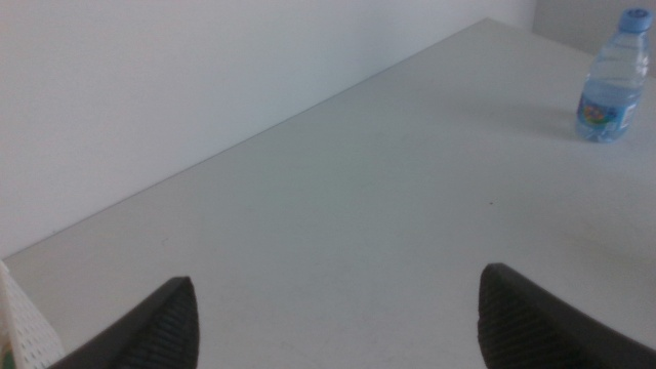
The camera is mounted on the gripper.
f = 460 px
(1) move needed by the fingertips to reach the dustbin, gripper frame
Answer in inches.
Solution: left: 9.7in; down: 6.6in; forward: 8.0in
